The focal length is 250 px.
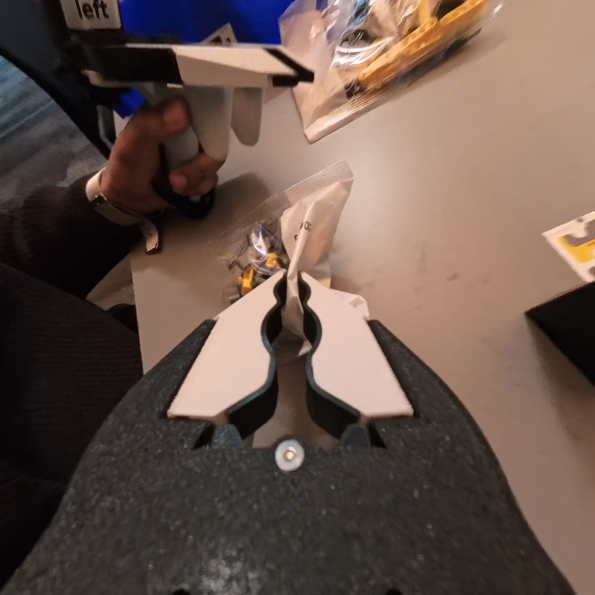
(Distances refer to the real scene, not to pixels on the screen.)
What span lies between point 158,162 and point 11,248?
8.28 inches

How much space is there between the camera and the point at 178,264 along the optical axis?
0.255m

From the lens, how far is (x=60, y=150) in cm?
188.1

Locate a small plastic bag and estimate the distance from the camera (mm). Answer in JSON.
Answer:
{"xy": [316, 231], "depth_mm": 145}

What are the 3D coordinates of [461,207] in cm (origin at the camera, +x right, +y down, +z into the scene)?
(12.6, -6.9, 19.2)

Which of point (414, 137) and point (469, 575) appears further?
point (414, 137)

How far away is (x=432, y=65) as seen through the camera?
0.238 metres

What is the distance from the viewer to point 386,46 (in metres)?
0.226

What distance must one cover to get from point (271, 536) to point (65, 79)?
48.21 inches

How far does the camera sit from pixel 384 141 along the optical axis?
229 mm

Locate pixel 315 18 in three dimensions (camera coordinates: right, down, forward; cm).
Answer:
(1.9, -30.2, 27.1)

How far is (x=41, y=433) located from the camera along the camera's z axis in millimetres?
193

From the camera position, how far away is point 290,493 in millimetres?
47

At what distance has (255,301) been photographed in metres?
0.107

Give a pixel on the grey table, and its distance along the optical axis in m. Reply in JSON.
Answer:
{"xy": [419, 192], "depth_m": 0.205}

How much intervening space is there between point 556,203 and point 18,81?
450.4cm

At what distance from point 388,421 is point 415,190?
200 millimetres

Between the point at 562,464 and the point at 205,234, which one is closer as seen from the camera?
the point at 562,464

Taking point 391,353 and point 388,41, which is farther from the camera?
point 388,41
